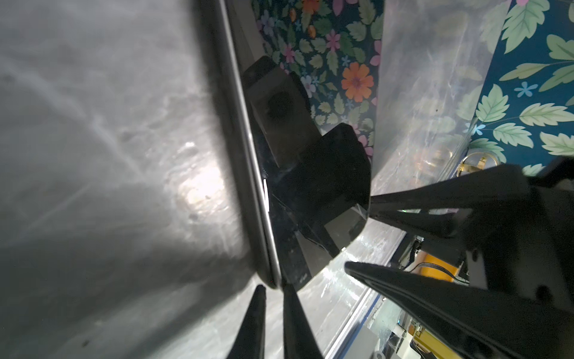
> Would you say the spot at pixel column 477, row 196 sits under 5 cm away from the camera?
No
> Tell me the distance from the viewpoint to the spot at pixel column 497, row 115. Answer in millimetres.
Approximately 446 mm
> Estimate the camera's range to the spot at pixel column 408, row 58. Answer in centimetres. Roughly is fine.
Approximately 14 cm
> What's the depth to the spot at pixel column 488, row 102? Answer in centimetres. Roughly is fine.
Approximately 44 cm
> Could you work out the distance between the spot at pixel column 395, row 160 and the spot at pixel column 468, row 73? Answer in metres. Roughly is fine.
Approximately 0.21 m
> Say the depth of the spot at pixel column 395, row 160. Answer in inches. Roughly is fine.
Approximately 7 in
